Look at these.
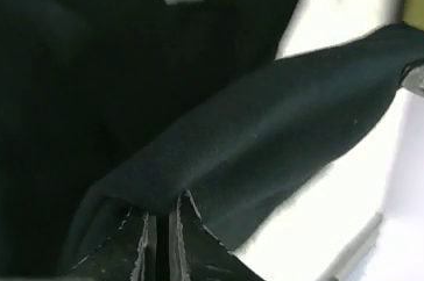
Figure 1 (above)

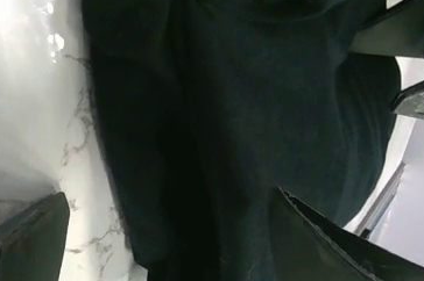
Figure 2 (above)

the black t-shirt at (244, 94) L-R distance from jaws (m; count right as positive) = 0.027
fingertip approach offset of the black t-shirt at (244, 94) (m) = 0.027
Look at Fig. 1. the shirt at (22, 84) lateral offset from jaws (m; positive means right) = -0.062
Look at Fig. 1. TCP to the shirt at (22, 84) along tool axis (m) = 0.067
